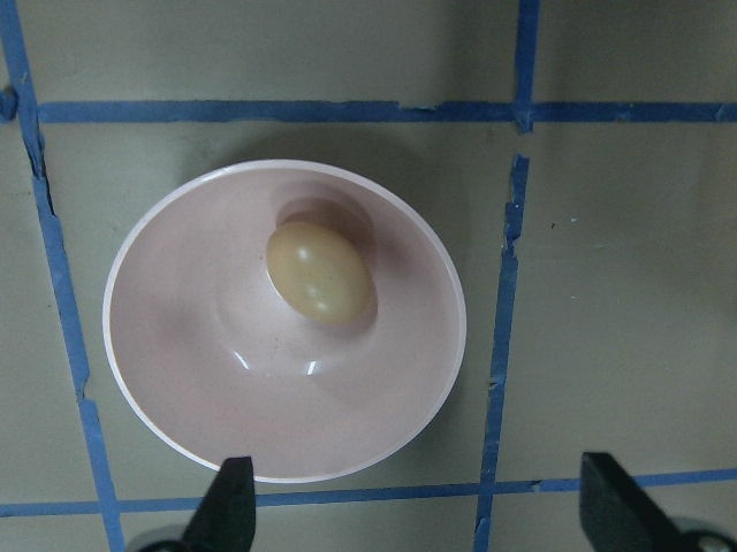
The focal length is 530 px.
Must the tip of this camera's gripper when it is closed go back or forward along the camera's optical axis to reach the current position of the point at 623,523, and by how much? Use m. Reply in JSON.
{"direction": "back", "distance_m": 0.040}

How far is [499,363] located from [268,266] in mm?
150

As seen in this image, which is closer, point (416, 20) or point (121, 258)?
point (121, 258)

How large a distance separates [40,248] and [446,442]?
9.95 inches

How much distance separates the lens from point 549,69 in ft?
0.853

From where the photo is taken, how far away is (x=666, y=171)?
282 millimetres

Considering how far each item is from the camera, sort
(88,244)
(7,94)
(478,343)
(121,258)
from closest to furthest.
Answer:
(121,258) → (7,94) → (88,244) → (478,343)

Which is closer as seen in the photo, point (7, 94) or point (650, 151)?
point (7, 94)

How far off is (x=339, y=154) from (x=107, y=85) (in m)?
0.112

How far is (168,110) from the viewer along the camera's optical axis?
25.4cm

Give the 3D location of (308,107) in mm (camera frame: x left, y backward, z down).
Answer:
(31, -258, -83)

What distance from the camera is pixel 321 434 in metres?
0.264

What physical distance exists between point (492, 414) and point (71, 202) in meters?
0.262

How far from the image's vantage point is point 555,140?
0.893ft

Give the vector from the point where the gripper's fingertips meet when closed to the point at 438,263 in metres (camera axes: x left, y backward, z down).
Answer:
(-0.015, -0.061, -0.063)

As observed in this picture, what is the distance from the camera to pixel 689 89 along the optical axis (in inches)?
10.56

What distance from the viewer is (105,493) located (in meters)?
0.328

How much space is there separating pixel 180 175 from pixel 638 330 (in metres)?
0.270

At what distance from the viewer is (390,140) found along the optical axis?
10.49 inches

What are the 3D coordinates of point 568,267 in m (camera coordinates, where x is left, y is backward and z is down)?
(-0.109, -0.297, -0.006)

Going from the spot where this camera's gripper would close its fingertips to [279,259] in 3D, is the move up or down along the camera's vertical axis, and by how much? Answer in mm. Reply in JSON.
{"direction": "up", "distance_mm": 66}

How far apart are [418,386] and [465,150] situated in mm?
121

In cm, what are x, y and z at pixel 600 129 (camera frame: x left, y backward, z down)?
(-11.7, -27.2, -7.6)

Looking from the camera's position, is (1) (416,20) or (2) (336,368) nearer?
(1) (416,20)

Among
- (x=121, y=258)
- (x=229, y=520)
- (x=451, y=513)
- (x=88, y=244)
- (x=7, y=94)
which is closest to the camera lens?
(x=229, y=520)

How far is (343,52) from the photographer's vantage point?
25.1cm

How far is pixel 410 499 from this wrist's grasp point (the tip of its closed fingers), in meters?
0.206
